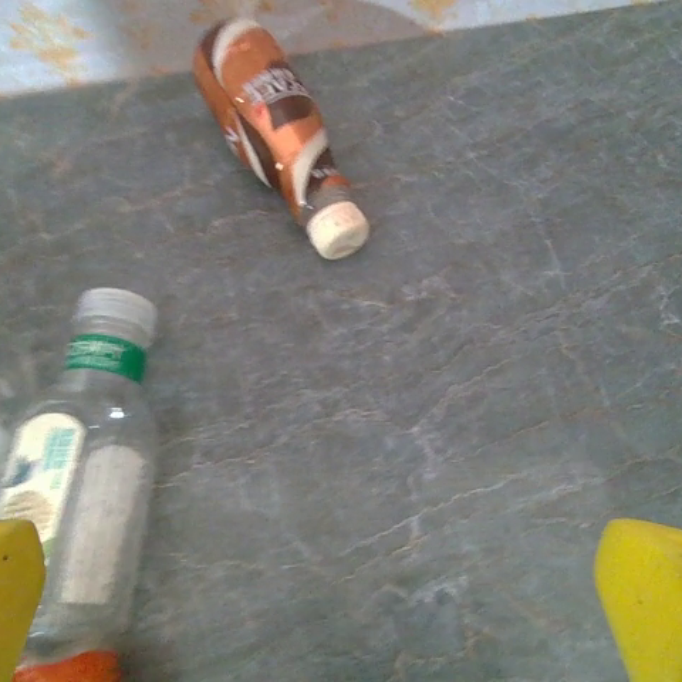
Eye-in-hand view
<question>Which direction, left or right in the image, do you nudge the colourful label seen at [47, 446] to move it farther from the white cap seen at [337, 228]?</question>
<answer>left</answer>
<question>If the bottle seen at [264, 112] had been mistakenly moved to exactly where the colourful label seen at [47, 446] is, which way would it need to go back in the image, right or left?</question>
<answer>right</answer>
